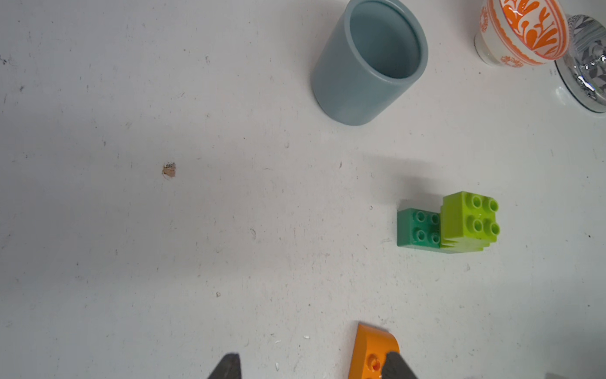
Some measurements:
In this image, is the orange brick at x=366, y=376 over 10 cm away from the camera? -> yes
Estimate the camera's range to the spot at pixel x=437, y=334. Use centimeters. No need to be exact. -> ~27 cm
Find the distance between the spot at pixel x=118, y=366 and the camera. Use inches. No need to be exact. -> ~7 in
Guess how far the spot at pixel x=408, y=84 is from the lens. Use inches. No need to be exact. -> ~9 in
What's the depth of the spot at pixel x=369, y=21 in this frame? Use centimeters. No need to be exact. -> ~25 cm
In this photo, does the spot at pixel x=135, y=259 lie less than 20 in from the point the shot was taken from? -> yes
